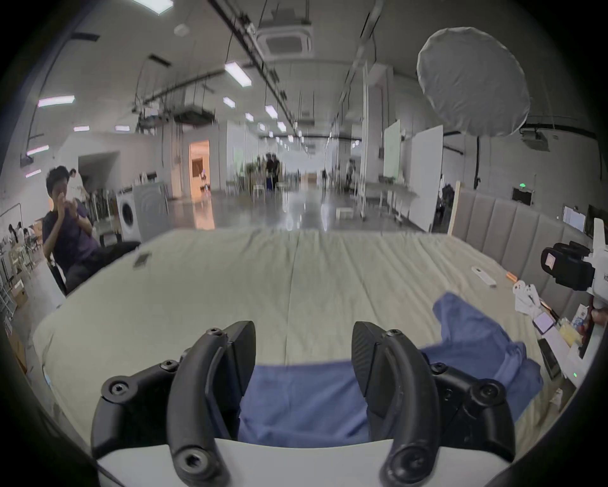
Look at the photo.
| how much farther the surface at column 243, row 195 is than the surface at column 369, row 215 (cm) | 219 |
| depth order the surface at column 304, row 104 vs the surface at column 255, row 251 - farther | surface at column 304, row 104 |
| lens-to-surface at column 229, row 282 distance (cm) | 52 |
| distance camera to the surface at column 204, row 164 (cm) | 603 |
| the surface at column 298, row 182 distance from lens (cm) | 655 |
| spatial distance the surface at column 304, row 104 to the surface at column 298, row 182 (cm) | 344 |
